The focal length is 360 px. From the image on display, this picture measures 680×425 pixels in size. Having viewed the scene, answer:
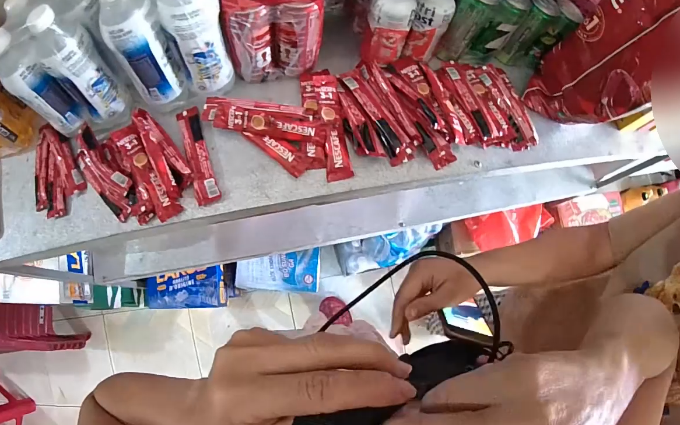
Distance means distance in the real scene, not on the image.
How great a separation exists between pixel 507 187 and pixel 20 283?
132.5 cm

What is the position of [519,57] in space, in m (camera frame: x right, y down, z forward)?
(0.305, -0.264, 0.511)

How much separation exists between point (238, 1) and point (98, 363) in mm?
1562

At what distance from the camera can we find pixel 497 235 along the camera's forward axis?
3.441ft

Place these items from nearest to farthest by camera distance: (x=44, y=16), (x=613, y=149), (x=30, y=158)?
(x=44, y=16), (x=30, y=158), (x=613, y=149)

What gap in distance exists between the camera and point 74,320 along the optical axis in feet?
3.85

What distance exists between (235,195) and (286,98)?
0.15 m

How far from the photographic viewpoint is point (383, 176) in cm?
45.3

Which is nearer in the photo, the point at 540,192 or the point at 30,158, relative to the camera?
the point at 30,158

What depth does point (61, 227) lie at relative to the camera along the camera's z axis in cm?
38.4

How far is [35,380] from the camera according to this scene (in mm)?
1132

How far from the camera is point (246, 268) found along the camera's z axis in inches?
44.65

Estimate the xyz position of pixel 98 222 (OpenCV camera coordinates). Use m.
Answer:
(-0.316, 0.009, 0.394)

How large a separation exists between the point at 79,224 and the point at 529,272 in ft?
1.98

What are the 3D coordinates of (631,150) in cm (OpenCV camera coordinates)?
(60.1, -13.8, 54.7)

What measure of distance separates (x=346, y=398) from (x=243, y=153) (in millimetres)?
369

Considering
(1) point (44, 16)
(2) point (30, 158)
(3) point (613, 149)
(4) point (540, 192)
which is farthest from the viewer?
(4) point (540, 192)

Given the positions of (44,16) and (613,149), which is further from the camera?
(613,149)

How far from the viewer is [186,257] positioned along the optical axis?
2.613 ft

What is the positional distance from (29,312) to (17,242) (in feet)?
2.52

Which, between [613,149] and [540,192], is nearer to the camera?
[613,149]

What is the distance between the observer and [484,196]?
924 mm

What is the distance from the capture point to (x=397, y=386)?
5.21 inches
